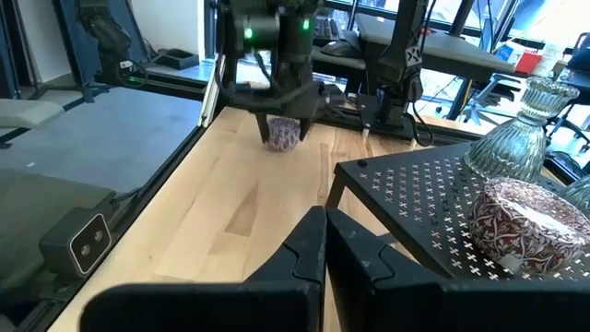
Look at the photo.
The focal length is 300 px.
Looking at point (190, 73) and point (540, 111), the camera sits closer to point (540, 111).
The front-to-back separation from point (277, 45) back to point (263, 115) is 0.068 metres.
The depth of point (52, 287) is 0.266 metres.
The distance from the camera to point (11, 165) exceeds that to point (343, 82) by 0.678 metres.
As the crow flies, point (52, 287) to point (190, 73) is 3.286 metres.
